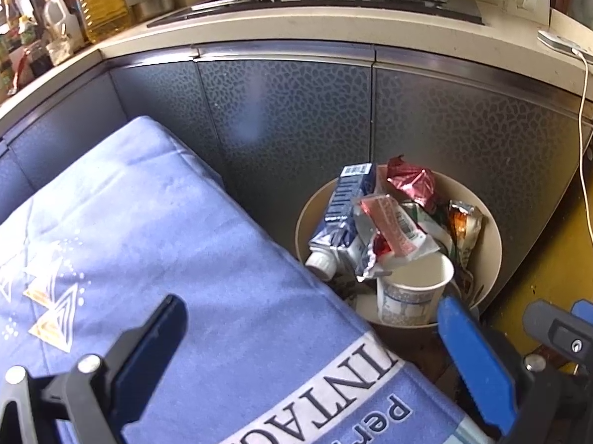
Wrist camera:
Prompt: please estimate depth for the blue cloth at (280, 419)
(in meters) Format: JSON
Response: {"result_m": 0.174}

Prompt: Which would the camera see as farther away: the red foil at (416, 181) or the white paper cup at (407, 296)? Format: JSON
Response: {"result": "red foil"}

